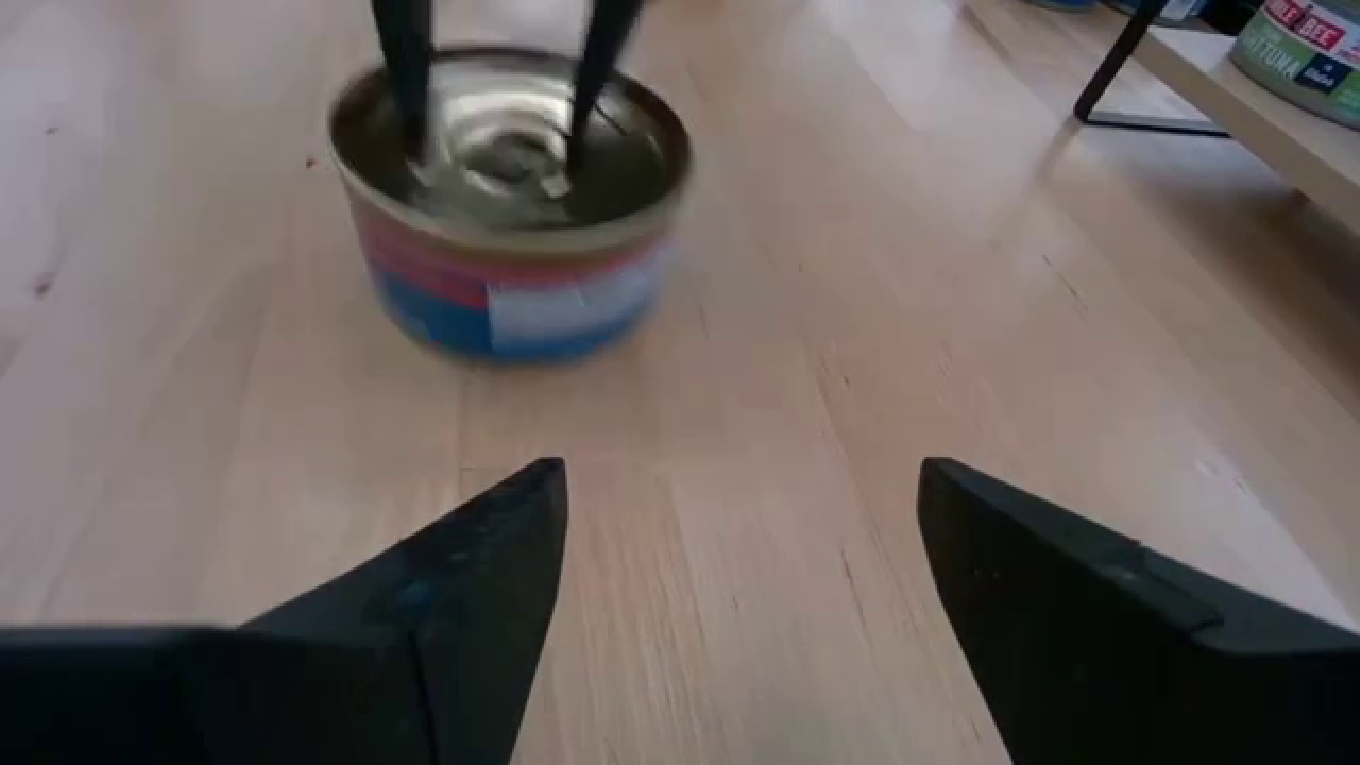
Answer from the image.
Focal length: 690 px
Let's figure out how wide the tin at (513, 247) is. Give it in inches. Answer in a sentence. Side to side, the width of the tin at (513, 247) is about 3 inches.
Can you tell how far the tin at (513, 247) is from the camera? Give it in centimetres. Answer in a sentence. The tin at (513, 247) has a depth from the camera of 15 centimetres.
